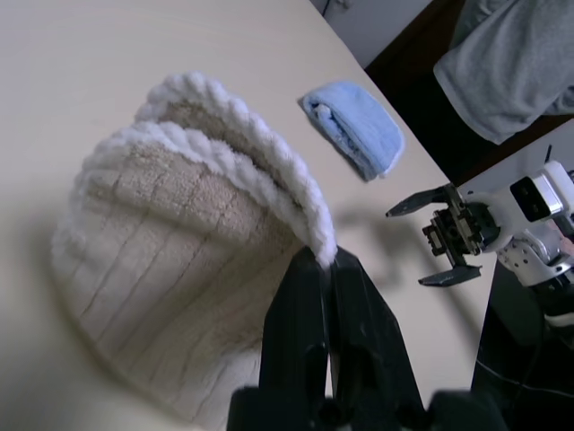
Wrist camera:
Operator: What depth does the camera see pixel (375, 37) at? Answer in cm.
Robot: 123.6
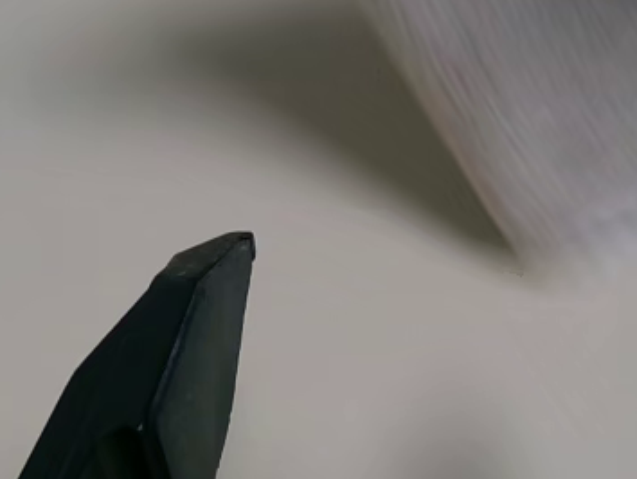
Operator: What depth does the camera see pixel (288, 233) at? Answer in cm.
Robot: 23.7
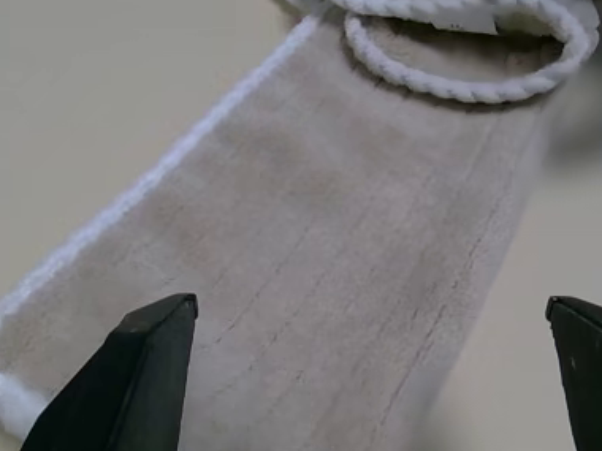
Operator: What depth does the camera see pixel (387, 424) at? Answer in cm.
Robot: 16.8
